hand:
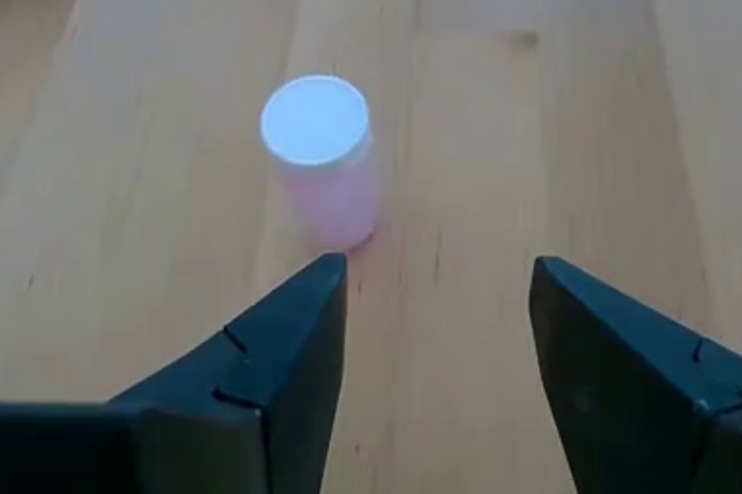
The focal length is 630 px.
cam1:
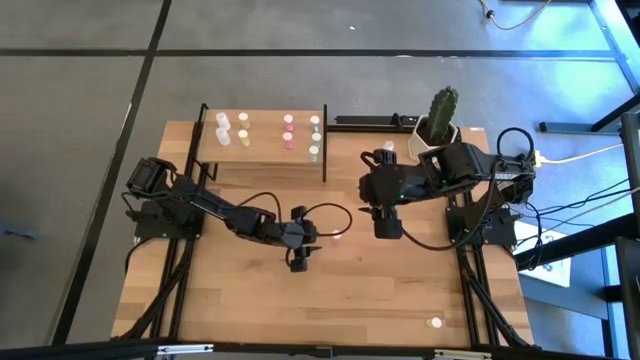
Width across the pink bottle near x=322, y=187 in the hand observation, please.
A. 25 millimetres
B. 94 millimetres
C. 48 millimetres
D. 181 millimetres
A. 25 millimetres
